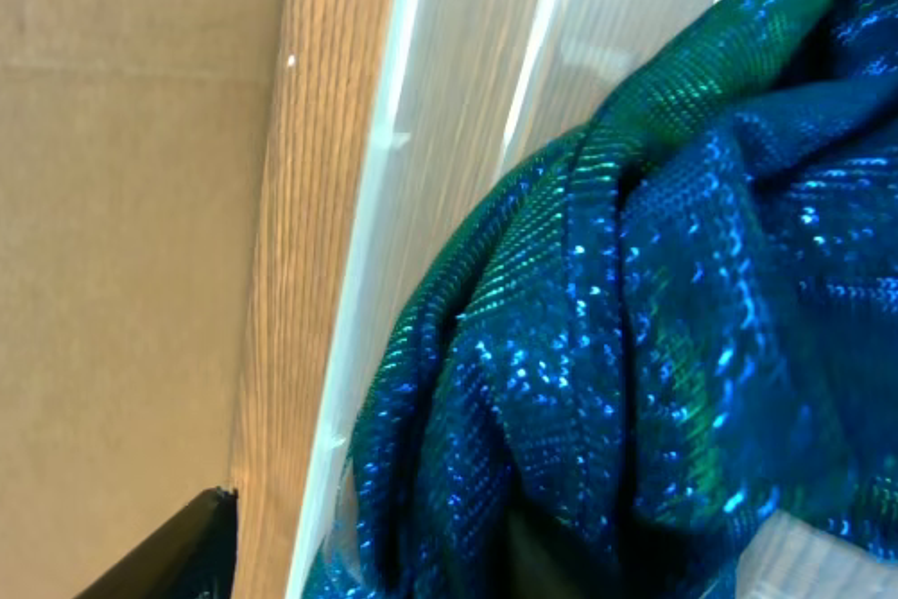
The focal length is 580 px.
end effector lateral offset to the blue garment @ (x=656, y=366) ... right: 0.040 meters
